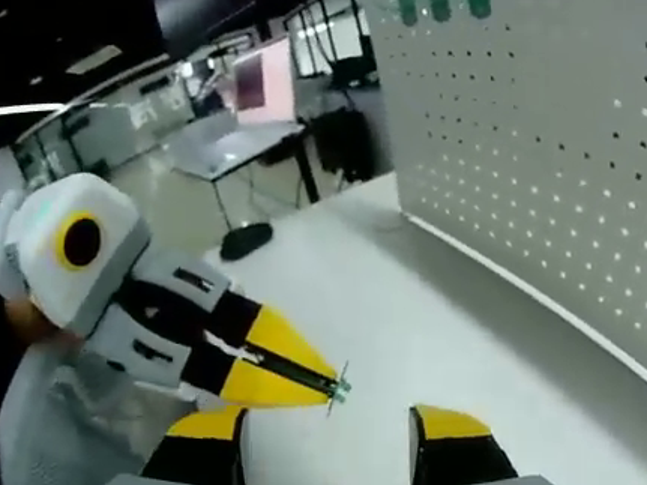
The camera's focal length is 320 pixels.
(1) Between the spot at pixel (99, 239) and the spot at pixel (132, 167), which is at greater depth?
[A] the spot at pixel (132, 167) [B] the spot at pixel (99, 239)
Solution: [A] the spot at pixel (132, 167)
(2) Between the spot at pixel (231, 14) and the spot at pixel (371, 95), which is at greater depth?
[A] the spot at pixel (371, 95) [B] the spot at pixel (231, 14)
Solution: [A] the spot at pixel (371, 95)
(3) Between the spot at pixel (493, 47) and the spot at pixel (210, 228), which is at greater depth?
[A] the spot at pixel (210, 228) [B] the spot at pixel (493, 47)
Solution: [A] the spot at pixel (210, 228)
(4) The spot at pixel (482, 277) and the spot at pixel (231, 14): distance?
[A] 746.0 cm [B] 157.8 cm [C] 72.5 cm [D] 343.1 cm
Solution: [C] 72.5 cm
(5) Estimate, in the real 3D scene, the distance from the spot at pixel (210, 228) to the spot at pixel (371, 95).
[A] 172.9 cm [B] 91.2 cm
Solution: [A] 172.9 cm
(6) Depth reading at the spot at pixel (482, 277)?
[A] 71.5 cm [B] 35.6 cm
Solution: [B] 35.6 cm
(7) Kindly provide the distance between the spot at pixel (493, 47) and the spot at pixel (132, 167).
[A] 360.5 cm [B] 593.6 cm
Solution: [B] 593.6 cm
